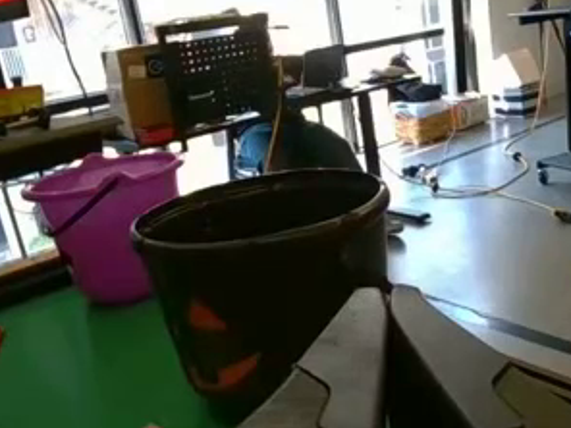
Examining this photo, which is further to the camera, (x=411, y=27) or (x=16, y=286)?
(x=411, y=27)

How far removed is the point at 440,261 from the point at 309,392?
9.521 ft

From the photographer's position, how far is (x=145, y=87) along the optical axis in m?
2.585

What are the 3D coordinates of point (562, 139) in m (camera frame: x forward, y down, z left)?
(4.413, -0.540, -2.019)

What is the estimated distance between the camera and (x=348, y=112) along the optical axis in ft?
12.040

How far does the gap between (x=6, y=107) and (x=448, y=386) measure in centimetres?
140.9

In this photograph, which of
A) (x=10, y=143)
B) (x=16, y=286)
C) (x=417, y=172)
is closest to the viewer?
(x=16, y=286)

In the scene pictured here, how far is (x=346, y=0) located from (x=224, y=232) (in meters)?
4.471

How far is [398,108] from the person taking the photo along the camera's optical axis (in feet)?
16.084

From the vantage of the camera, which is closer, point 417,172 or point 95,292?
point 95,292

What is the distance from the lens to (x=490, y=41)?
4.797 metres

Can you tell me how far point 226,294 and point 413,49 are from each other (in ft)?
16.125

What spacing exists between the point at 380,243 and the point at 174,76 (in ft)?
7.623

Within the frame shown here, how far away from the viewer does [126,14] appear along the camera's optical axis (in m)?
3.889

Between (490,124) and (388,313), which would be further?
(490,124)

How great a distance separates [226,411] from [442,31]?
5.109 metres

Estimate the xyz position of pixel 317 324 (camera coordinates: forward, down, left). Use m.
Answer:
(0.382, 0.068, -0.020)

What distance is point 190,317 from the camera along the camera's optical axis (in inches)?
15.30

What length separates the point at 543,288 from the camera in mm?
2418

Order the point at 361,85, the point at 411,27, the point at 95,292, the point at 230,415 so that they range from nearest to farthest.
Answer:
the point at 230,415
the point at 95,292
the point at 361,85
the point at 411,27

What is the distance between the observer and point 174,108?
8.573 feet

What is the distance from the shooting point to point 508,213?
131.31 inches

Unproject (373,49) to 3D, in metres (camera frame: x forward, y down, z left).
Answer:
(4.486, -1.193, -0.641)
